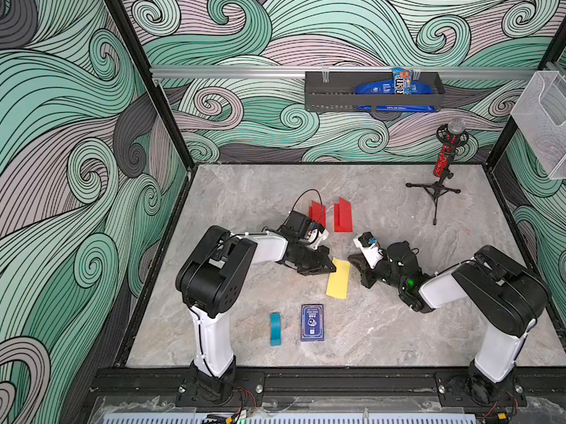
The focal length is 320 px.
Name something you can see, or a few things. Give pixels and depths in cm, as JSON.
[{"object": "black front base frame", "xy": [147, 384], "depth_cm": 76.7}, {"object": "teal small block", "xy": [275, 318], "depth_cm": 85.0}, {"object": "black microphone tripod stand", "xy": [436, 189], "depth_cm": 107.7}, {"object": "blue card box", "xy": [312, 316], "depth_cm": 84.6}, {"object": "blue snack packet", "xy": [402, 82], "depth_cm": 91.7}, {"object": "red black microphone", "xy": [453, 134], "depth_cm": 97.5}]
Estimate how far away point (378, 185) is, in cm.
117.2
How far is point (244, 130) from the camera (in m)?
1.17
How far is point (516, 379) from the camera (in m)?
0.75
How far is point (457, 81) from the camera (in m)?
1.02
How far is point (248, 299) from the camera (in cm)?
89.4
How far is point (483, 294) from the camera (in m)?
0.50
